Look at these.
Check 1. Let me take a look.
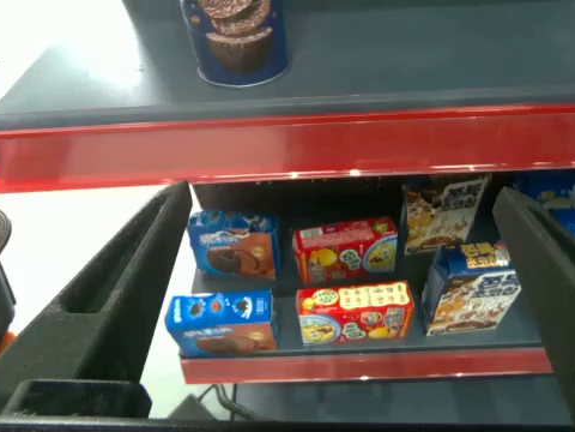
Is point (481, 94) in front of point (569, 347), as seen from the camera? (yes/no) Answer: no
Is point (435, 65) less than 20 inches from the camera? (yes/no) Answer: yes
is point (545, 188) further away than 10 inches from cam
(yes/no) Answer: yes
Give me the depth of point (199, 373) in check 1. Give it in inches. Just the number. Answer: 22.5
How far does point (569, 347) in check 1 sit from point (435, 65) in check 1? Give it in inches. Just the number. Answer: 8.8
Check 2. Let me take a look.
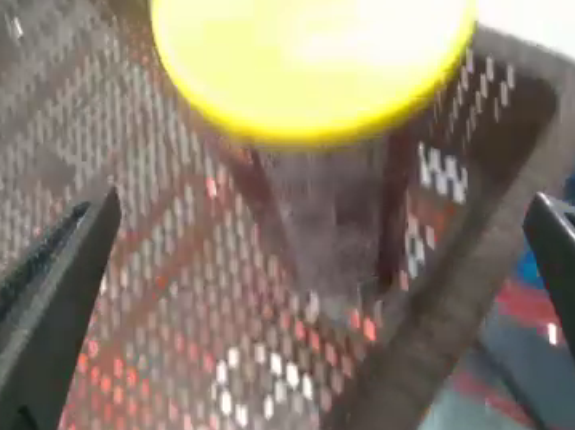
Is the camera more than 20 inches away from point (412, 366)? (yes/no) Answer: no
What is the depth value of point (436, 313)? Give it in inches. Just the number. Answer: 8.4
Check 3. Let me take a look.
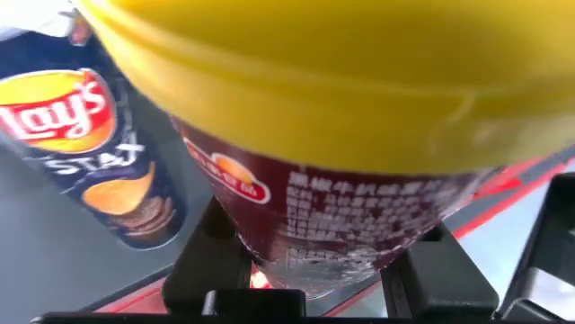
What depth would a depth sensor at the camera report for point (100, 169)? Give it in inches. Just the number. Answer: 6.3
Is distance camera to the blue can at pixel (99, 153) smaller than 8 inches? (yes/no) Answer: yes
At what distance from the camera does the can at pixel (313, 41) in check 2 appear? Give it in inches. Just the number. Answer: 4.5
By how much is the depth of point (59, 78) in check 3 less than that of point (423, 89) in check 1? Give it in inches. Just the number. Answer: 5.0
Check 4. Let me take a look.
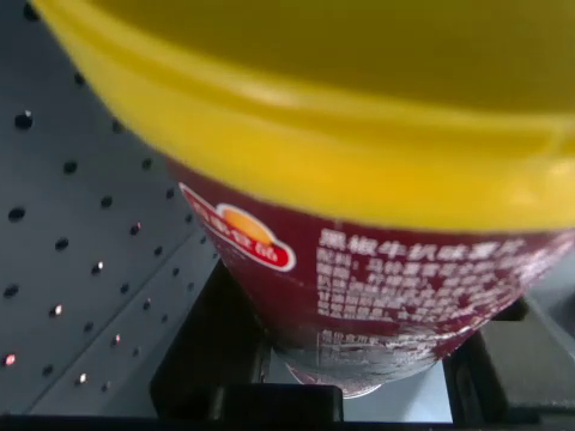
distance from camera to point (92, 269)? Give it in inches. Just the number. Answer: 7.7
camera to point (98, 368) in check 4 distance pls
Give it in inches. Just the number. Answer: 8.7
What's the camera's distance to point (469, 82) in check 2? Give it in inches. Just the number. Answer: 11.0
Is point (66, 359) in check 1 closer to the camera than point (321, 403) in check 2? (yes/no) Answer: yes
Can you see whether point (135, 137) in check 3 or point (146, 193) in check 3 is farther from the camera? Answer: point (146, 193) in check 3
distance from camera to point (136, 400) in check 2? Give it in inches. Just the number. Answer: 11.9
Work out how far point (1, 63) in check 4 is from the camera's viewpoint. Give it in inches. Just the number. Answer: 5.1
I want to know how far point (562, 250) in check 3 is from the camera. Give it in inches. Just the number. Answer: 15.1
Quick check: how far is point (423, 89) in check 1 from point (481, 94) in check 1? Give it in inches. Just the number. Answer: 1.4
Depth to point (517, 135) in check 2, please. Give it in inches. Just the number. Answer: 10.9
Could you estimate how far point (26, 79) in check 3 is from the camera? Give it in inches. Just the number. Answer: 4.5
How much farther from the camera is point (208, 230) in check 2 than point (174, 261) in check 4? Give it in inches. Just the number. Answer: 4.0
